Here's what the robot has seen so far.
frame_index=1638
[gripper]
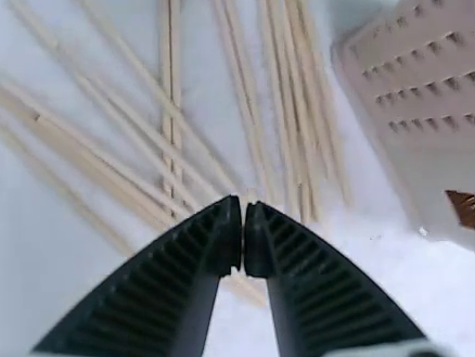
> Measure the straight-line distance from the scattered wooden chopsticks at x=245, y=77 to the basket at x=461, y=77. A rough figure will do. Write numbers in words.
Thirteen centimetres.
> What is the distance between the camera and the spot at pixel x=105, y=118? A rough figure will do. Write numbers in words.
Twenty-seven centimetres.
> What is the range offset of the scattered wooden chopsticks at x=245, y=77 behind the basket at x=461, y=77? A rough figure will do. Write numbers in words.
Ten centimetres.
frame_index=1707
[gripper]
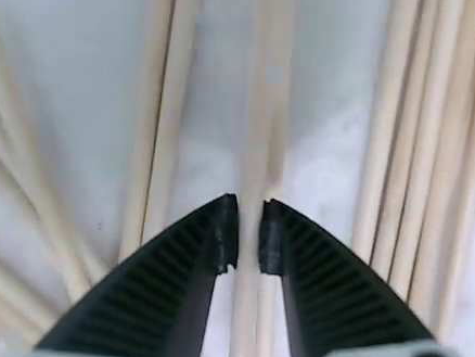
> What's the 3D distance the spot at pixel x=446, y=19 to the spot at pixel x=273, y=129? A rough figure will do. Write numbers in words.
Five centimetres.
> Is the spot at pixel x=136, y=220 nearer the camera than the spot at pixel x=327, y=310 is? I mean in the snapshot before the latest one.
No.
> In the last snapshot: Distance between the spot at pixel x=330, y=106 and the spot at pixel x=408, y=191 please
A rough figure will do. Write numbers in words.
Three centimetres.
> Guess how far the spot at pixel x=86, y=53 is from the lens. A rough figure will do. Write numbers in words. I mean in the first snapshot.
Twenty-seven centimetres.
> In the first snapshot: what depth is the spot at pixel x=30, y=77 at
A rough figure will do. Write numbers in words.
Twenty-seven centimetres.
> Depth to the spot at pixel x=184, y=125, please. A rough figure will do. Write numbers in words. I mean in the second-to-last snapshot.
Twenty-eight centimetres.
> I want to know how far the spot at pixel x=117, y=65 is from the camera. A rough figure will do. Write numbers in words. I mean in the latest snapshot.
Twelve centimetres.
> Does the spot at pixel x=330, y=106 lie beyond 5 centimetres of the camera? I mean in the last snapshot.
Yes.
